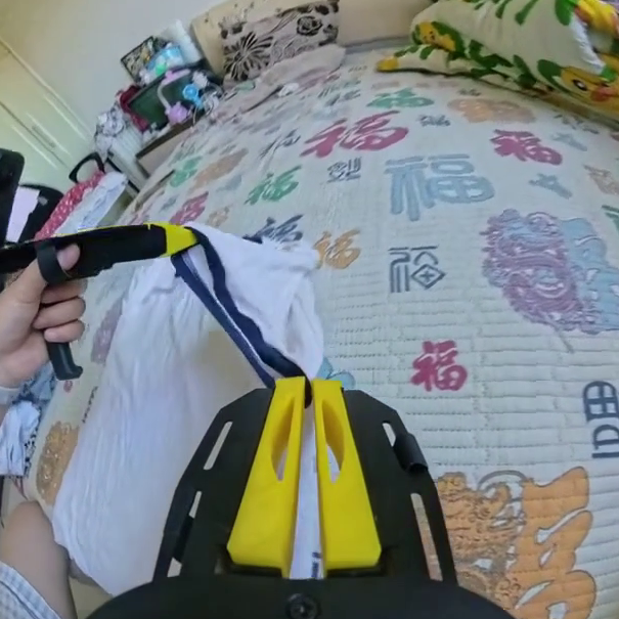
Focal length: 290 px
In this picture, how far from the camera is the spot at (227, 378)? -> around 28.1 cm
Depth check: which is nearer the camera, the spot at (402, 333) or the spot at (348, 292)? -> the spot at (402, 333)
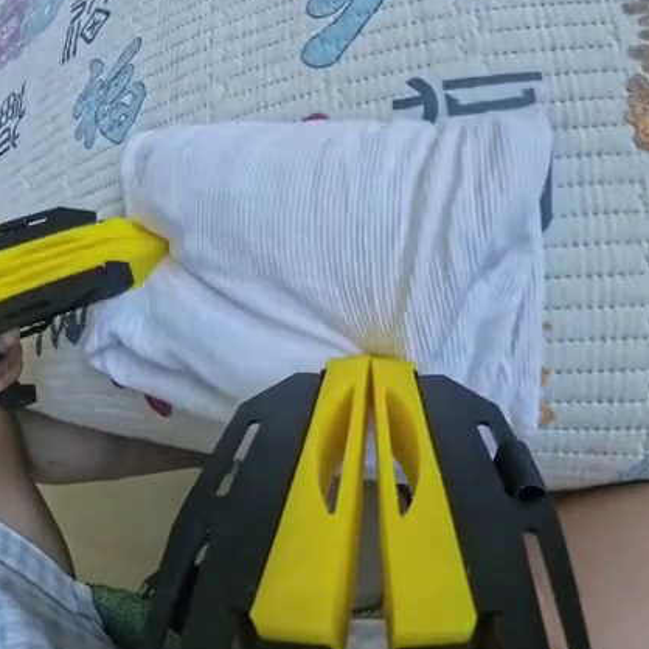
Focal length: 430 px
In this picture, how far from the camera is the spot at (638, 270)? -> around 14.0 cm
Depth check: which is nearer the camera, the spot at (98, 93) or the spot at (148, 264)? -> the spot at (148, 264)
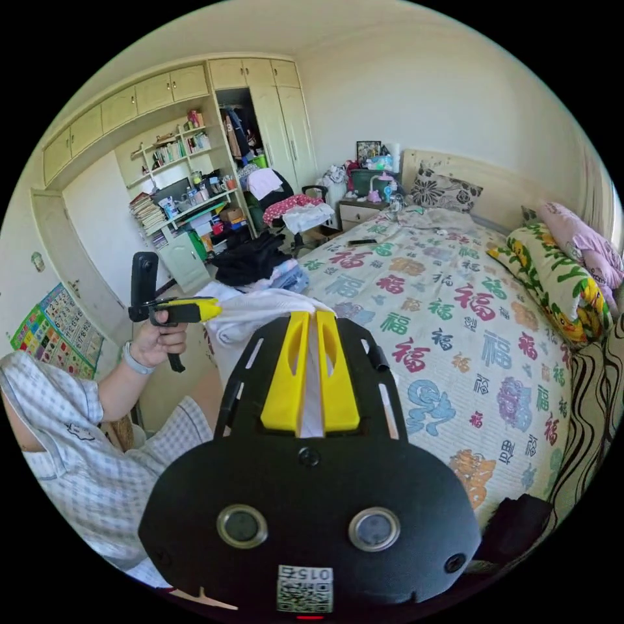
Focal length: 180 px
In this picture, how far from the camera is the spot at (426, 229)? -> around 105.8 cm
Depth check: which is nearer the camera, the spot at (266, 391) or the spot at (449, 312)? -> the spot at (266, 391)
